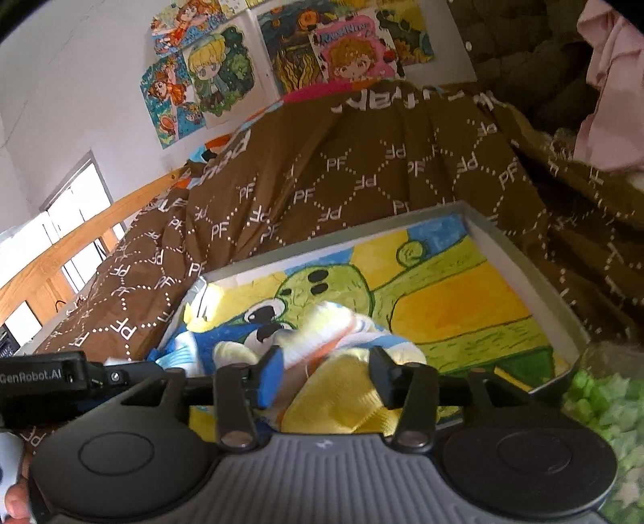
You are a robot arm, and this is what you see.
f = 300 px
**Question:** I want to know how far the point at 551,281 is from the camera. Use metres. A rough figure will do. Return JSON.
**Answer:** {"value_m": 0.18}

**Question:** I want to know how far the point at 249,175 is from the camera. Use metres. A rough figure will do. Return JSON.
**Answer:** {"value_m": 0.49}

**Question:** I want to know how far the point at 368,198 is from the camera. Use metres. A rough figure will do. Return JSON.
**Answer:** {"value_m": 0.40}

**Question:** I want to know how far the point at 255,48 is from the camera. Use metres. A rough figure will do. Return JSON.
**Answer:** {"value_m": 0.77}

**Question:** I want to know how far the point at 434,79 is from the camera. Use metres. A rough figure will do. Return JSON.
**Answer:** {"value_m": 0.75}

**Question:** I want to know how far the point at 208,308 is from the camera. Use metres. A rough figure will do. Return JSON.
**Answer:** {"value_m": 0.36}

